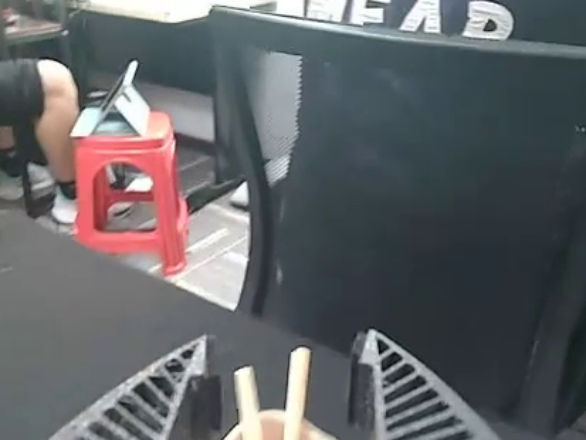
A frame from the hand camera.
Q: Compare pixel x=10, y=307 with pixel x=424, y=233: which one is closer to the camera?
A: Pixel x=10, y=307
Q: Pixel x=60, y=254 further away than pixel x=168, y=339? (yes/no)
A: Yes
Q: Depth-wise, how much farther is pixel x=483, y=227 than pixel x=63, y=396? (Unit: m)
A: 0.226 metres
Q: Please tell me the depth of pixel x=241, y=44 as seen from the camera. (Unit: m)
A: 0.658 metres
